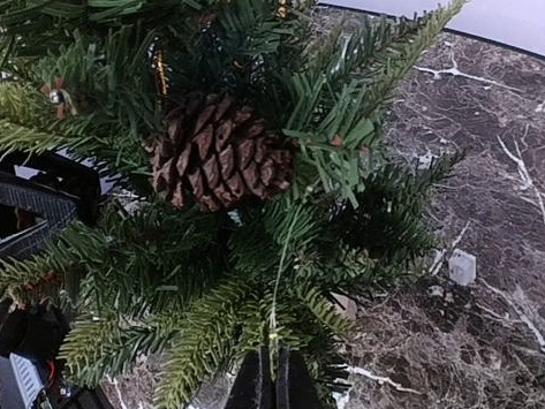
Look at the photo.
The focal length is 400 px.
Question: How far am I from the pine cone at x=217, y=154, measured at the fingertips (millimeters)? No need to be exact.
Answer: 60

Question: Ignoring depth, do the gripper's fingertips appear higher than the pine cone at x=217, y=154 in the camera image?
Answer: no

